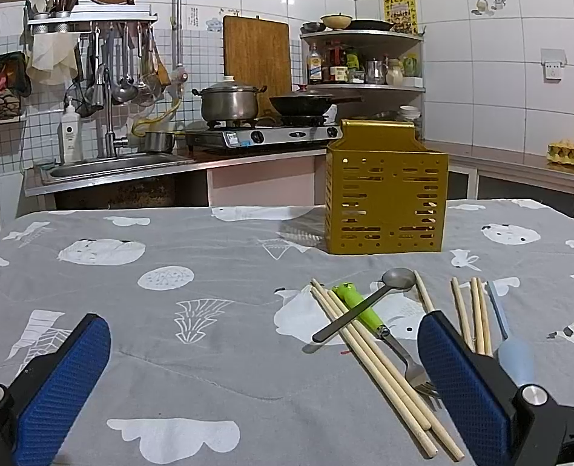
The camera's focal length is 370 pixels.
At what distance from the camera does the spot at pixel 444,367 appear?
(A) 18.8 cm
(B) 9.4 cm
(B)
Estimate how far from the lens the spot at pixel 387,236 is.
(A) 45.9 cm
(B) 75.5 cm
(A)
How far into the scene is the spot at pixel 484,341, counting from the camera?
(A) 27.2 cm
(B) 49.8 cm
(A)
